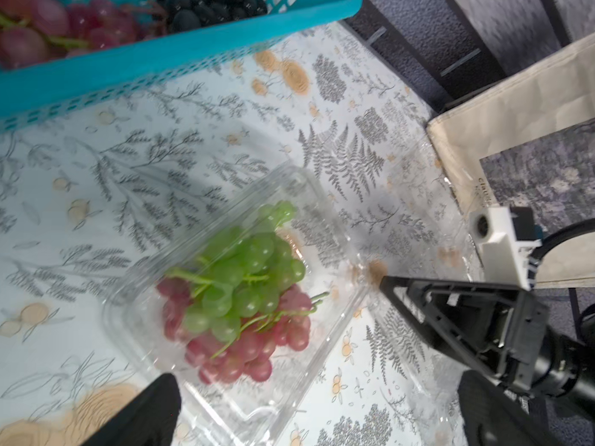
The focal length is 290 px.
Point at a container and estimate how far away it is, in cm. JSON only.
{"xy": [238, 417], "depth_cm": 23.3}
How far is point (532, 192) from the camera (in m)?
0.46
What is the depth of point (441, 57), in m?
0.51
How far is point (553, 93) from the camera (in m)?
0.40
